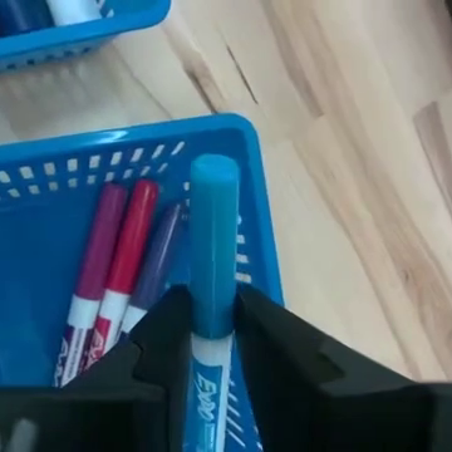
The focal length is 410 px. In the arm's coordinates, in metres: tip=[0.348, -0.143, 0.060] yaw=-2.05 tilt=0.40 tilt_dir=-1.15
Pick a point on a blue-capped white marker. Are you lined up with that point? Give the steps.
Blue-capped white marker: at (214, 170)
Going straight down, the gripper lands at: (212, 298)
Offset right in the image ~ -0.009 m
Offset up in the image ~ 0.033 m
Image right, in the arm's axes = (cos(yaw), sin(yaw)) = (cos(-2.05), sin(-2.05)) = (-0.461, -0.887)
Image up, in the arm's axes = (-sin(yaw), cos(yaw)) = (0.887, -0.461)
Move = offset right * image right + offset up * image up = -0.009 * (-0.461, -0.887) + 0.033 * (0.887, -0.461) = (0.033, -0.007) m
Target = tip + move = (0.348, -0.143) + (0.033, -0.007) = (0.381, -0.150) m
Distance to move = sqrt(0.033**2 + (-0.007)**2) = 0.034 m
Lined up (within 0.02 m)? 0.034 >= 0.02, so no
